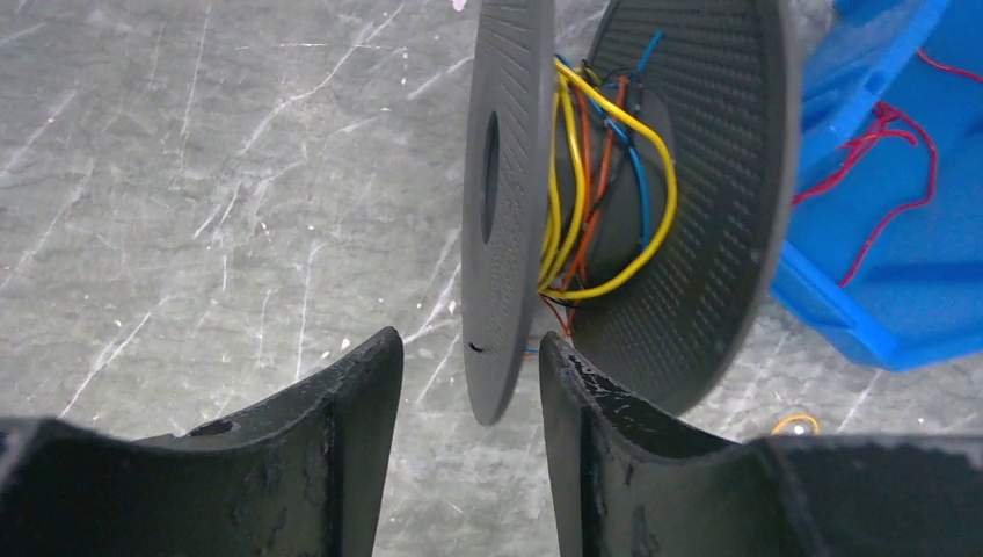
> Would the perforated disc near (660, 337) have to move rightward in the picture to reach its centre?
No.
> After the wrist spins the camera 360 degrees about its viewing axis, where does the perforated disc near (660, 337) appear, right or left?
Right.
